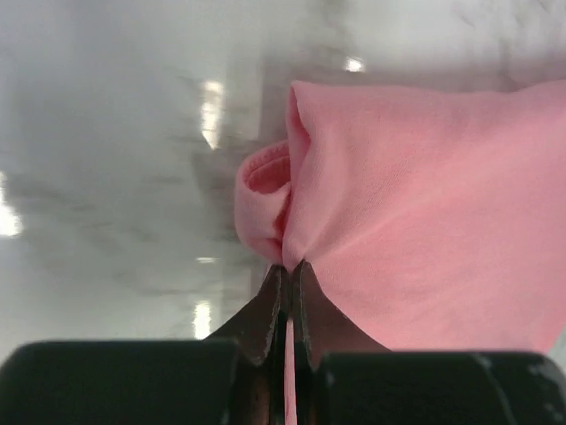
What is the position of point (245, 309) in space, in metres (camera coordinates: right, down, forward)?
(-0.009, 0.024, 0.096)

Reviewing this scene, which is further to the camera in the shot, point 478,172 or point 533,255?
point 533,255

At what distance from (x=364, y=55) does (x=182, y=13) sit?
0.193 ft

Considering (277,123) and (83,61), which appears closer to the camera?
(83,61)

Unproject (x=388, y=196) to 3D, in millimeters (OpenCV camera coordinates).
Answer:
(41, -6, 152)

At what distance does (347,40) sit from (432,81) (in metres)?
0.04

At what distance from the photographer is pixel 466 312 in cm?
23.4

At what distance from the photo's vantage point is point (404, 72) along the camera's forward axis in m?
0.14

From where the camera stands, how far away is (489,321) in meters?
0.26

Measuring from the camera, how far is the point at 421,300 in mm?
205

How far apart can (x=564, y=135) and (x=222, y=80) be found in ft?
0.55

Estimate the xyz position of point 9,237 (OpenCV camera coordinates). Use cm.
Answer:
(-7.4, 0.7, 10.8)

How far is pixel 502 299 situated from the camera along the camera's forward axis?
24.8 centimetres

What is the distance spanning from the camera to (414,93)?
141mm

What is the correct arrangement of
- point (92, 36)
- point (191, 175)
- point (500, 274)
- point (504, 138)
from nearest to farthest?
point (92, 36), point (191, 175), point (504, 138), point (500, 274)

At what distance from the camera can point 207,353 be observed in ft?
0.11

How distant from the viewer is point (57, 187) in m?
0.11

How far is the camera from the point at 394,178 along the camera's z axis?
0.15m

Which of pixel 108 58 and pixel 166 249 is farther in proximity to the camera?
pixel 166 249

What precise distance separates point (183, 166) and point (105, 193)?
0.02 meters

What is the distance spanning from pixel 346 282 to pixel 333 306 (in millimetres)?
77

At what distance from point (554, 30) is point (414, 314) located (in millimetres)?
146

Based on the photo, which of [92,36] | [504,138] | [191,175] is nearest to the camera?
[92,36]
